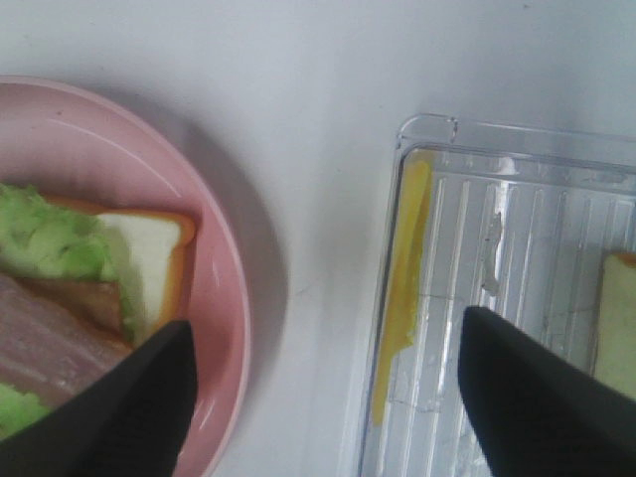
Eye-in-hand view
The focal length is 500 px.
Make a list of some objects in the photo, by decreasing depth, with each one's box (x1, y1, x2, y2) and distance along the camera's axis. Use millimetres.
- yellow cheese slice: [372, 151, 434, 425]; 231 mm
- clear plastic tray: [360, 115, 636, 477]; 230 mm
- pink plate: [0, 77, 250, 477]; 227 mm
- green lettuce: [0, 384, 51, 440]; 213 mm
- bread slice: [46, 196, 196, 345]; 211 mm
- bread slice: [594, 253, 636, 398]; 211 mm
- green lettuce: [0, 184, 117, 281]; 208 mm
- ham slice: [0, 274, 131, 407]; 205 mm

